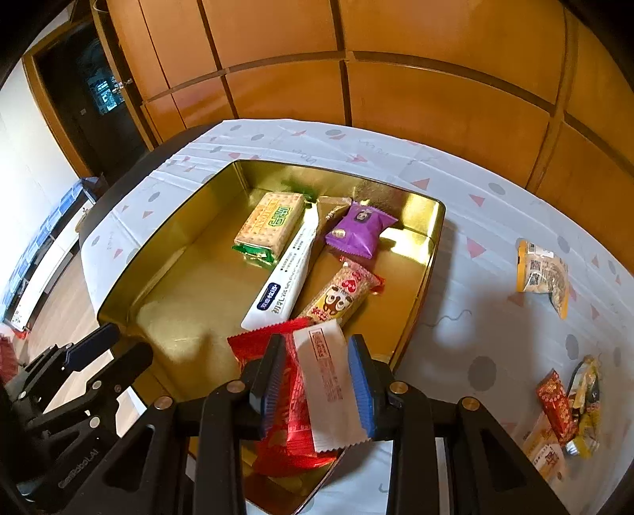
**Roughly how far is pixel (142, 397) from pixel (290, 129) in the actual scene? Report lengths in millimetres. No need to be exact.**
511 mm

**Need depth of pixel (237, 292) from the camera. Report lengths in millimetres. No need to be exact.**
237 mm

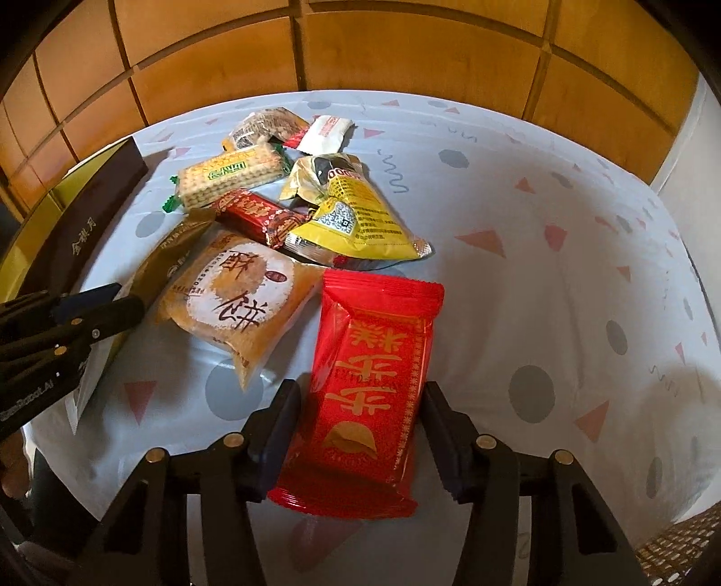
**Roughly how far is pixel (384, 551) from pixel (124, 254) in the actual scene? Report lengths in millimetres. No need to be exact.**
265 mm

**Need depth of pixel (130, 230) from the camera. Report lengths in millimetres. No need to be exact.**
177 mm

